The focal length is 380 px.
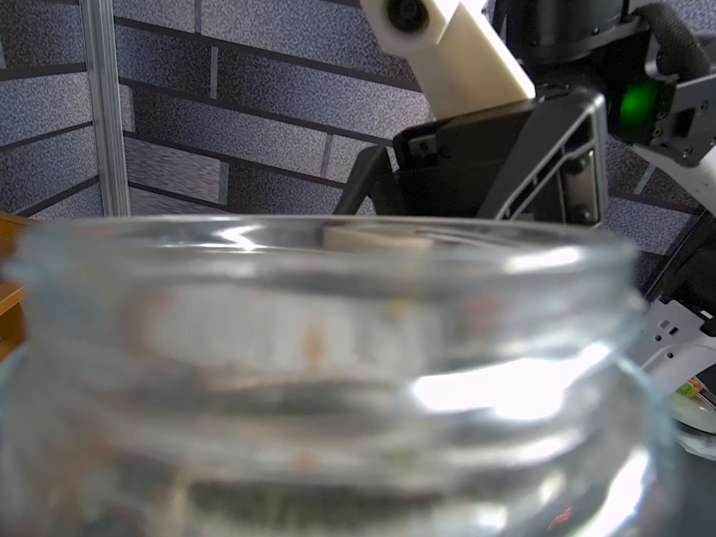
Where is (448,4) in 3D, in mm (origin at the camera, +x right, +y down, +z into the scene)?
(35, -98, 160)

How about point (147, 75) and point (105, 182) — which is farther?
point (105, 182)

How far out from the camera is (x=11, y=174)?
482 mm

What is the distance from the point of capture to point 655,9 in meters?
0.215

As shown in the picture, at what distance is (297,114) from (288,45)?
94mm

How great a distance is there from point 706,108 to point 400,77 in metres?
0.435

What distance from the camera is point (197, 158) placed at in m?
0.677

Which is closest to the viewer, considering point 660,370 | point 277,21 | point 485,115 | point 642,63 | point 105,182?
point 485,115

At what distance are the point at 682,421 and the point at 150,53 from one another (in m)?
1.115

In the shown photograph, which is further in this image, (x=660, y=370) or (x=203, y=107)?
(x=203, y=107)

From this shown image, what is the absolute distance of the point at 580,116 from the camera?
0.508ft

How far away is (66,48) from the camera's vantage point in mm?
535

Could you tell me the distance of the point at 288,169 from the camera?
2.227 ft

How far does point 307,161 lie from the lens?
0.670 meters

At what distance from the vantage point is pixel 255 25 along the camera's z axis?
1.896 feet

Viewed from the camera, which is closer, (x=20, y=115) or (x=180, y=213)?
(x=20, y=115)

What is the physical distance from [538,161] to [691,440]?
2.806 ft

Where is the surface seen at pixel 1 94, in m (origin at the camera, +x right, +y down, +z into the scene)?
(-0.463, -0.211, 0.444)

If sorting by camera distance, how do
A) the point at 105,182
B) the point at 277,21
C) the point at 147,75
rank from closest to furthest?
the point at 277,21
the point at 147,75
the point at 105,182

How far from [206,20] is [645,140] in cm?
59.6

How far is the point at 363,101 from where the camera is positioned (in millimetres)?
624

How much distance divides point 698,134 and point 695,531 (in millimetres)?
647

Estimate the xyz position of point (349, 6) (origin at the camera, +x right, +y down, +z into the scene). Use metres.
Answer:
(-0.017, -0.355, 0.566)
